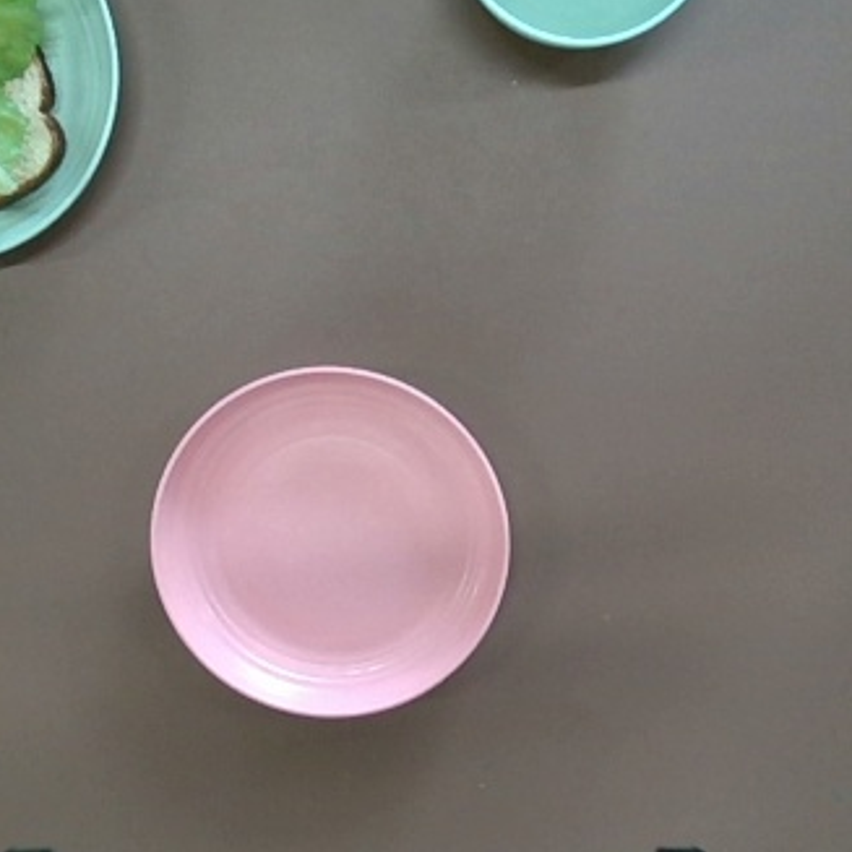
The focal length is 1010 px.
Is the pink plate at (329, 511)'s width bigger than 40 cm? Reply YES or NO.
NO
